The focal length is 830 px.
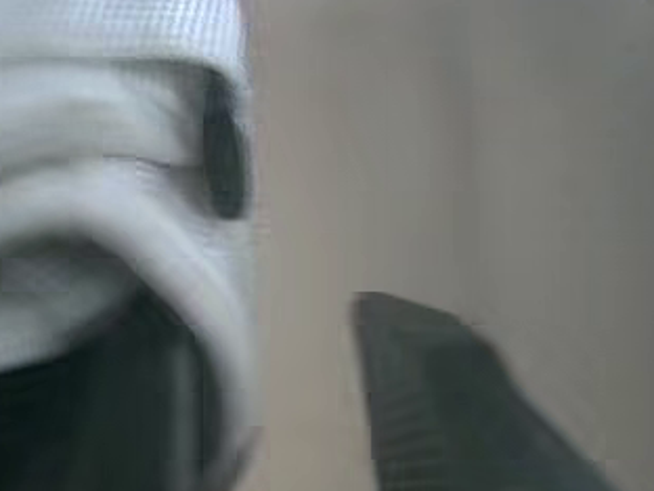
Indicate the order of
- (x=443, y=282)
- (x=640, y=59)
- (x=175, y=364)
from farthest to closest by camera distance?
(x=640, y=59) → (x=443, y=282) → (x=175, y=364)

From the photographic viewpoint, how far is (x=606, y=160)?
22.1cm

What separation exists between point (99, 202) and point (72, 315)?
1.3 centimetres

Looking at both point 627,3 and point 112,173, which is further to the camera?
point 627,3

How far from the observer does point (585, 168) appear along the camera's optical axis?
217 millimetres

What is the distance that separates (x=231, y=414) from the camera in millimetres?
78

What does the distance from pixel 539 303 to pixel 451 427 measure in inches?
4.42

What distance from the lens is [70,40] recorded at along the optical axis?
0.08 meters

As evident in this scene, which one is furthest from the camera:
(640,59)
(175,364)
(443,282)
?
(640,59)

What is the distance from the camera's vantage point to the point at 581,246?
0.19 metres

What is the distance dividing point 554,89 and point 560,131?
2.0 centimetres

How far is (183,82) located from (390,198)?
11.1 cm

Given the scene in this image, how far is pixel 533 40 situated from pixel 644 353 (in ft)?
0.38

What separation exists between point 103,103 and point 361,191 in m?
0.12

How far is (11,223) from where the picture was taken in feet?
0.24

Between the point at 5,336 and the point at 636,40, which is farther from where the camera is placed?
the point at 636,40

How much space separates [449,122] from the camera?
217mm

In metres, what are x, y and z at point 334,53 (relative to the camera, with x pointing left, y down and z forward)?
(-0.001, -0.052, 0.227)

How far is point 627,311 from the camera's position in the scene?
0.599 ft

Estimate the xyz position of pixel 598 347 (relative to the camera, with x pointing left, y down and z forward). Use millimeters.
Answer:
(-53, 20, 172)

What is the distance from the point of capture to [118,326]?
76mm

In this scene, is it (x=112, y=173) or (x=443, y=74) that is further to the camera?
(x=443, y=74)

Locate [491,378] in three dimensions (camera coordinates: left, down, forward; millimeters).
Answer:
(-14, 12, 75)
